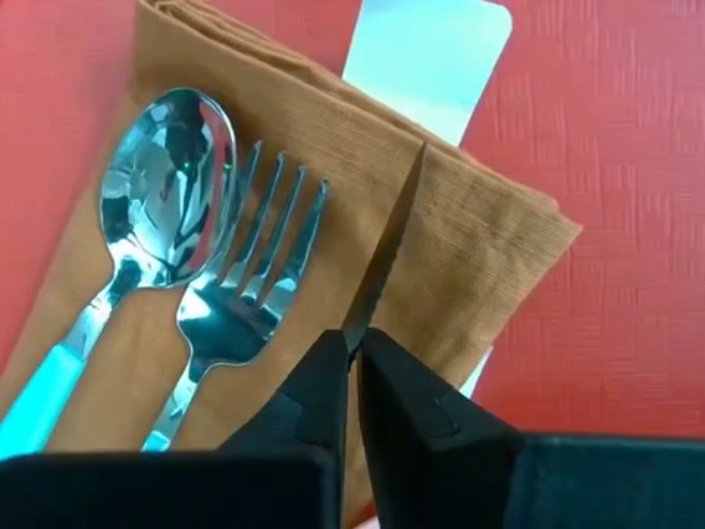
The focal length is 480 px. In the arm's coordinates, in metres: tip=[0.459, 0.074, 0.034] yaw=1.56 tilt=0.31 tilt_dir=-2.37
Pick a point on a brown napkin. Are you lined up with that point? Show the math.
Brown napkin: pixel (331, 272)
Where the gripper would land: (360, 314)
Offset right in the image ~ -0.006 m
Offset up in the image ~ 0.015 m
Image right, in the arm's axes = (cos(yaw), sin(yaw)) = (cos(1.56), sin(1.56)) = (0.011, 1.000)
Image up, in the arm's axes = (-sin(yaw), cos(yaw)) = (-1.000, 0.011)
Move = offset right * image right + offset up * image up = -0.006 * (0.011, 1.000) + 0.015 * (-1.000, 0.011) = (-0.015, -0.006) m
Target = tip + move = (0.459, 0.074) + (-0.015, -0.006) = (0.444, 0.068) m
Length of the move = sqrt((-0.015)**2 + (-0.006)**2) = 0.016 m
Lined up (within 0.02 m)? 0.016 < 0.02, so yes
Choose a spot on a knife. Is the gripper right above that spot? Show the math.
Knife: pixel (387, 250)
Where the gripper would land: (360, 314)
Offset right in the image ~ 0.008 m
Offset up in the image ~ 0.021 m
Image right, in the arm's axes = (cos(yaw), sin(yaw)) = (cos(1.56), sin(1.56)) = (0.011, 1.000)
Image up, in the arm's axes = (-sin(yaw), cos(yaw)) = (-1.000, 0.011)
Move = offset right * image right + offset up * image up = 0.008 * (0.011, 1.000) + 0.021 * (-1.000, 0.011) = (-0.021, 0.008) m
Target = tip + move = (0.459, 0.074) + (-0.021, 0.008) = (0.438, 0.082) m
Length of the move = sqrt((-0.021)**2 + 0.008**2) = 0.022 m
Lined up (within 0.02 m)? 0.022 >= 0.02, so no
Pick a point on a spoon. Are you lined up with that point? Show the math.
Spoon: pixel (153, 162)
Where the gripper would land: (360, 314)
Offset right in the image ~ -0.053 m
Offset up in the image ~ 0.043 m
Image right, in the arm's axes = (cos(yaw), sin(yaw)) = (cos(1.56), sin(1.56)) = (0.011, 1.000)
Image up, in the arm's axes = (-sin(yaw), cos(yaw)) = (-1.000, 0.011)
Move = offset right * image right + offset up * image up = -0.053 * (0.011, 1.000) + 0.043 * (-1.000, 0.011) = (-0.044, -0.053) m
Target = tip + move = (0.459, 0.074) + (-0.044, -0.053) = (0.415, 0.021) m
Length of the move = sqrt((-0.044)**2 + (-0.053)**2) = 0.069 m
Lined up (within 0.02 m)? 0.069 >= 0.02, so no
